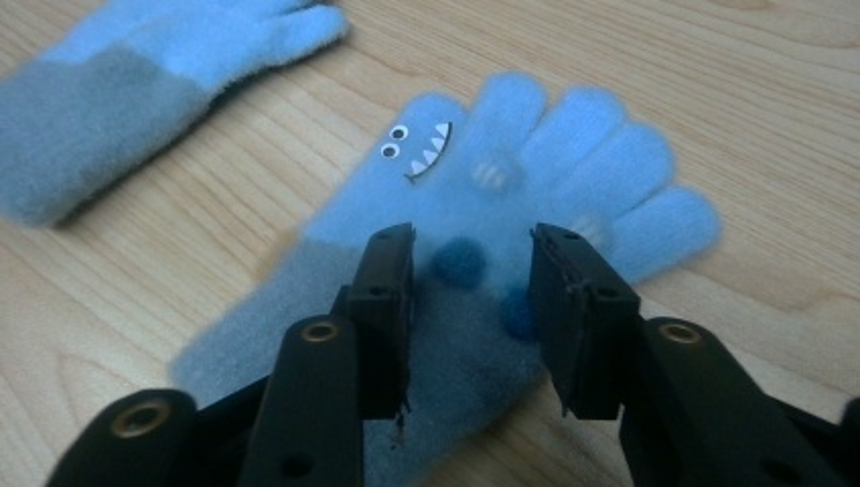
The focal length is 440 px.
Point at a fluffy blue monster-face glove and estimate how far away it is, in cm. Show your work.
Location: (493, 169)
Endpoints: (353, 177), (525, 390)
Size in pixels = √((525 - 353)² + (390 - 177)²) = 274 px
True size ≈ 7.6 cm
Depth = focal length · true size / size in pixels = 440 · 7.6 / 274 = 12.2 cm
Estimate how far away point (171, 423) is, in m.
0.05
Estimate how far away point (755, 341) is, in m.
0.11
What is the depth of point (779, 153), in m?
0.13
